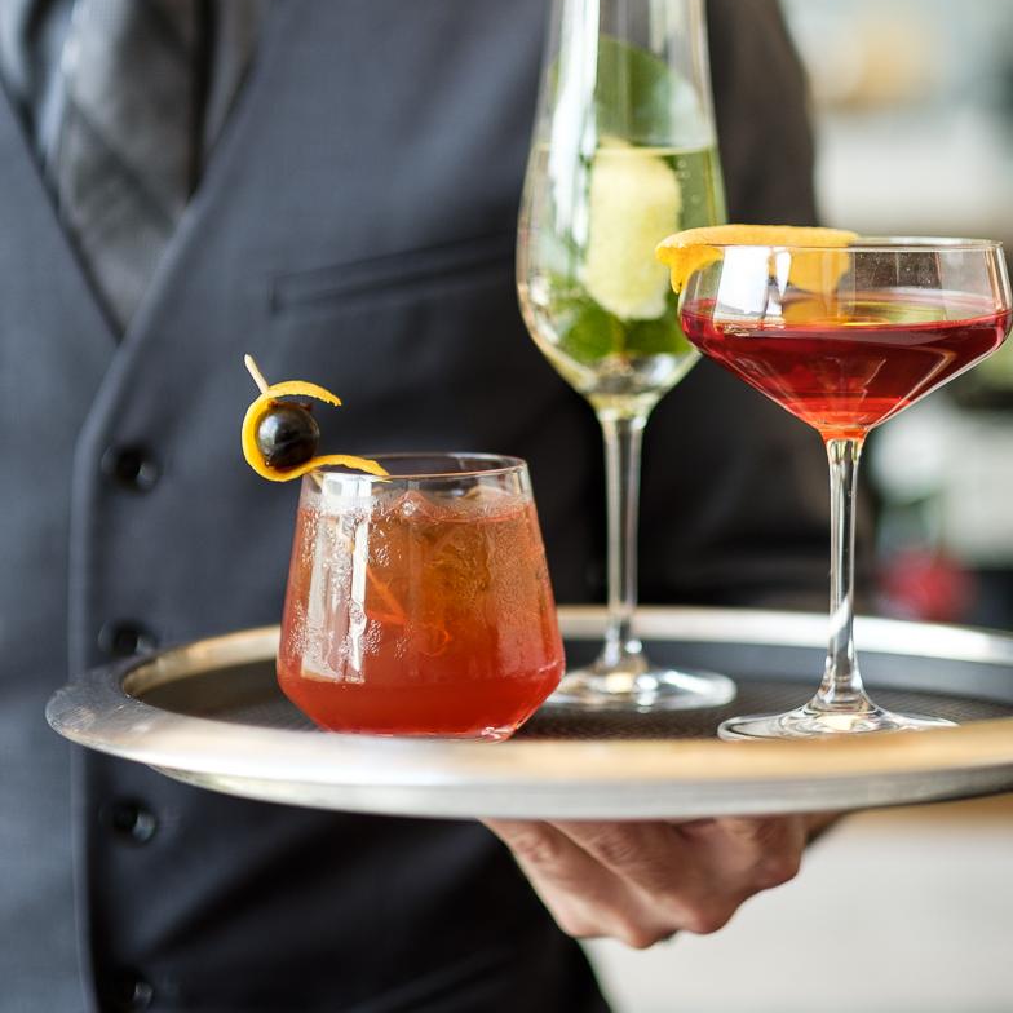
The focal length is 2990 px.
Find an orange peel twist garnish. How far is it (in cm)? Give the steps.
Position in the image: (741, 235)
Opposite edges: (655, 253), (852, 233)
Apparent span = √((852 − 655)² + (253 − 233)²) = 198 px
True span ≈ 6.3 cm
Depth = focal length × true span ÷ apparent span = 2990 × 6.3 ÷ 198 = 95.1 cm
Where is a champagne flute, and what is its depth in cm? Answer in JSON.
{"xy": [610, 264], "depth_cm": 103.2}
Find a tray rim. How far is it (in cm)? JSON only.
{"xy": [644, 761], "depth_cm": 82.0}
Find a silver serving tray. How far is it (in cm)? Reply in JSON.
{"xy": [644, 755], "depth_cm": 82.2}
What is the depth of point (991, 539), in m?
2.121
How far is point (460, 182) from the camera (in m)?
1.217
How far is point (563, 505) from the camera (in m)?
1.245
